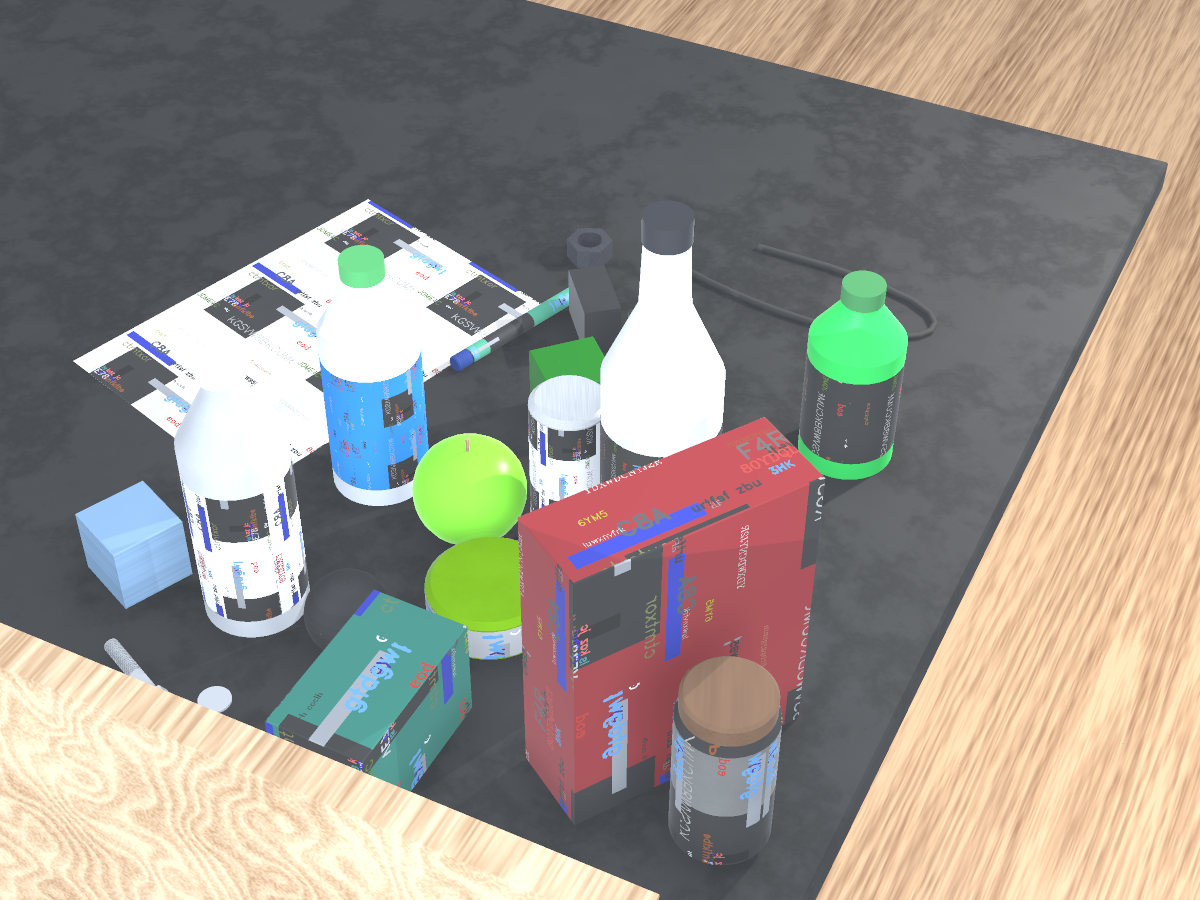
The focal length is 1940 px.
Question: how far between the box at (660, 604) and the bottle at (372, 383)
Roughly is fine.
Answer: 0.3 m.

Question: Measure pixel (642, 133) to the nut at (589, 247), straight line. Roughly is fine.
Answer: 0.2 m.

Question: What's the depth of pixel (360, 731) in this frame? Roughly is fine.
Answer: 1.1 m.

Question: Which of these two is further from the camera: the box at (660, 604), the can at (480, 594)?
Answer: The can.

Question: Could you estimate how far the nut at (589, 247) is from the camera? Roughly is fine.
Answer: 1.6 m.

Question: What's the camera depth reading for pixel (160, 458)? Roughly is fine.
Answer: 1.4 m.

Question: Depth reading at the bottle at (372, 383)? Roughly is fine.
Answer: 1.3 m.

